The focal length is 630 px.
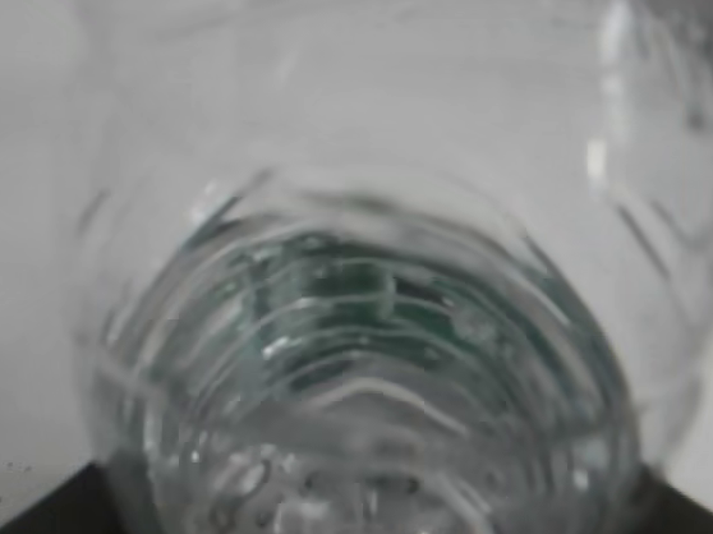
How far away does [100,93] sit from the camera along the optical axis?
271 millimetres

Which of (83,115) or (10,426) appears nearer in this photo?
(10,426)

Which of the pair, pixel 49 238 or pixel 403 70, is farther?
pixel 403 70

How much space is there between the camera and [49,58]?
0.295m

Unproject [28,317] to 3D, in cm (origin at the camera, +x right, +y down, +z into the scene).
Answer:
(-9.6, 1.5, 18.5)

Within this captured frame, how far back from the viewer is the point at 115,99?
0.888 feet

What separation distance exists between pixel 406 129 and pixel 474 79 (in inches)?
2.13

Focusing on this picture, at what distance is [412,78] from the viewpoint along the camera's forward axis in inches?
11.98

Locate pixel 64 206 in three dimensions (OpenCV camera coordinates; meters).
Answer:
(-0.106, -0.022, 0.227)

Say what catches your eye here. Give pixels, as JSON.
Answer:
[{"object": "bottle", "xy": [368, 322]}]

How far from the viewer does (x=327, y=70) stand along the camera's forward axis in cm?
30.4

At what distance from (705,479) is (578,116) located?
178mm

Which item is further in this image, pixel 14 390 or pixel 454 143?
pixel 454 143

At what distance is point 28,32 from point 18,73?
43 millimetres

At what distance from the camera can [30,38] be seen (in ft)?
1.009

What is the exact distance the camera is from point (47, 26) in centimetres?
31.8

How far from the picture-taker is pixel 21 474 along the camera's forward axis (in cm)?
15.1

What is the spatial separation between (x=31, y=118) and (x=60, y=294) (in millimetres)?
100
